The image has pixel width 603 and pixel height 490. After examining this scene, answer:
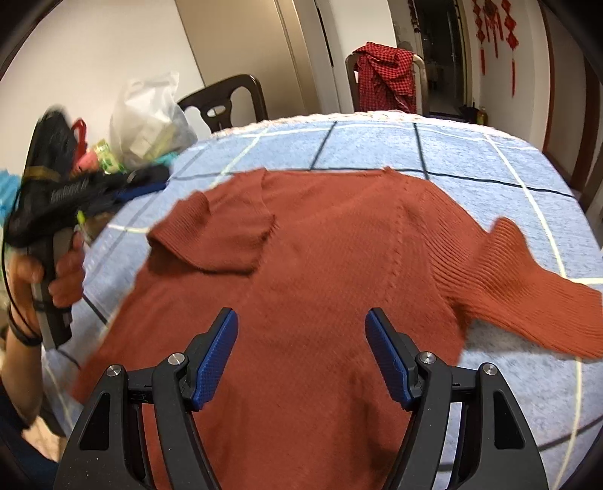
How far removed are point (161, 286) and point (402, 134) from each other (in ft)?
1.39

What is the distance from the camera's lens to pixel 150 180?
0.16 metres

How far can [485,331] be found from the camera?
0.405ft

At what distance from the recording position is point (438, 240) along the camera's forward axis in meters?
0.18

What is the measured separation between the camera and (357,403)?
0.12m

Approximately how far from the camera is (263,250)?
0.23m

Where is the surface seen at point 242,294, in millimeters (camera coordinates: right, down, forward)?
(-50, 35, 194)

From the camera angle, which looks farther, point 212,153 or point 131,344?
point 212,153

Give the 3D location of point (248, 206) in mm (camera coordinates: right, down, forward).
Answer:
(-65, -59, 284)

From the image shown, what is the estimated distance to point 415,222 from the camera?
0.20 m

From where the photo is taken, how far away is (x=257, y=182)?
31.2cm

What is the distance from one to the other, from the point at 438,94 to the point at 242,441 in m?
4.37

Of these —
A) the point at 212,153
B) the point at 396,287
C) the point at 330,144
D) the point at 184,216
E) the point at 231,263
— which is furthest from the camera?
the point at 212,153

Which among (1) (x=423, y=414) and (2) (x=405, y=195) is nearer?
(1) (x=423, y=414)

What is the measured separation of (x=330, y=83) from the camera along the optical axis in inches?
40.98

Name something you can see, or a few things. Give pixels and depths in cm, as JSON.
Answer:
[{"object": "white plastic bag", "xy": [151, 117], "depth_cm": 59.1}, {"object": "blue checked tablecloth", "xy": [471, 151], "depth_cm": 27.6}, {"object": "red checked garment", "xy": [388, 72], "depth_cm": 74.9}, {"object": "rust-red knit sweater", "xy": [339, 245], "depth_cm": 20.6}]

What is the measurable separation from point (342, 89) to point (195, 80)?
894 mm

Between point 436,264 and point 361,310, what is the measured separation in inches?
2.79
